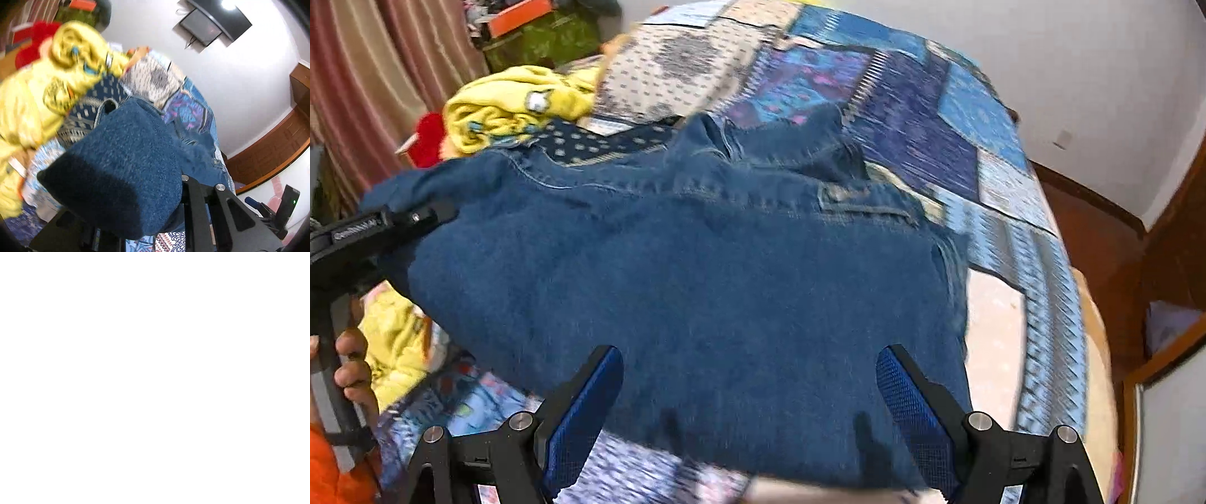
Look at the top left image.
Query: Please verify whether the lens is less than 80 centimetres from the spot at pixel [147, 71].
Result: yes
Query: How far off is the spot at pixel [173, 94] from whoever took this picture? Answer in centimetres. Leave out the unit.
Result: 54.1
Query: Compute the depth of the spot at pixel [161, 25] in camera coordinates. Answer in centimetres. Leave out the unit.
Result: 96.1
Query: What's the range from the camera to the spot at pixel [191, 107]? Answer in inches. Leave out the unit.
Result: 21.7
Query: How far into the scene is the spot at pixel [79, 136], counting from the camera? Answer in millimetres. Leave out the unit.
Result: 171
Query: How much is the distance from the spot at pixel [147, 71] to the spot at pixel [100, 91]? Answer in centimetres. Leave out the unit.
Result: 25.4
